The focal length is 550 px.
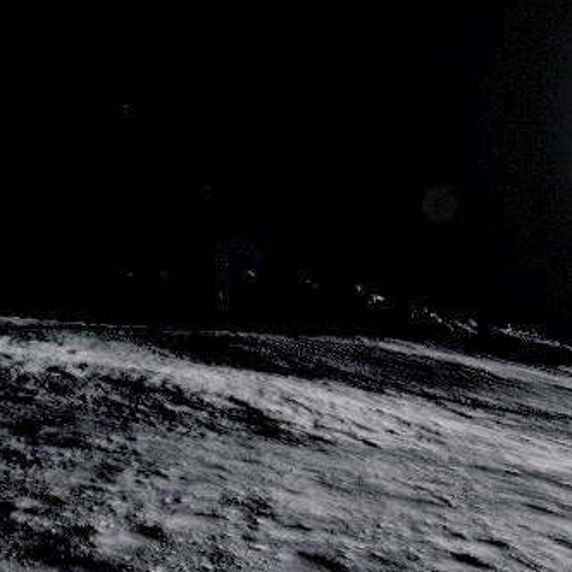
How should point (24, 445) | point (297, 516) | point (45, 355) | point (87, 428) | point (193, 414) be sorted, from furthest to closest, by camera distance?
1. point (45, 355)
2. point (193, 414)
3. point (87, 428)
4. point (24, 445)
5. point (297, 516)

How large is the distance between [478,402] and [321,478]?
2487 centimetres

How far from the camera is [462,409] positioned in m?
30.0

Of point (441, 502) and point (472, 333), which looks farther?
point (472, 333)

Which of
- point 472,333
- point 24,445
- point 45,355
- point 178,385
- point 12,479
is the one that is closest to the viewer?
point 12,479

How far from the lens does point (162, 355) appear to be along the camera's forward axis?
37891mm

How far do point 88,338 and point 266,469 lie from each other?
32638mm

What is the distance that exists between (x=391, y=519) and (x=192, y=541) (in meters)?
3.23

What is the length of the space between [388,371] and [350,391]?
40.5ft

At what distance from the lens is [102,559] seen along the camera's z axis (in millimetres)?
6859

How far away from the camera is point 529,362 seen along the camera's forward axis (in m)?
66.1

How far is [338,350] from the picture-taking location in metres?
48.0

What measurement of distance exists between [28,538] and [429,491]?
7.12 meters

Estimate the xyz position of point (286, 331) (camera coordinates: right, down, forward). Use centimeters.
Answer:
(50, 495, 6045)

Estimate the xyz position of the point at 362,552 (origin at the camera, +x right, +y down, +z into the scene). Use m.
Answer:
(1.04, 3.41, 7.38)

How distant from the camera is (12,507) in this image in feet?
28.5

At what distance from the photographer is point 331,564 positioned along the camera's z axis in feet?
22.7

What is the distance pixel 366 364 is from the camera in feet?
144

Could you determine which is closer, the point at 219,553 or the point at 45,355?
the point at 219,553

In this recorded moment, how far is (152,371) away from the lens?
2787 cm

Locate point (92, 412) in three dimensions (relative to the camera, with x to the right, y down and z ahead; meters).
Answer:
(-5.62, 3.75, 17.82)

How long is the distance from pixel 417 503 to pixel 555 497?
13.2ft
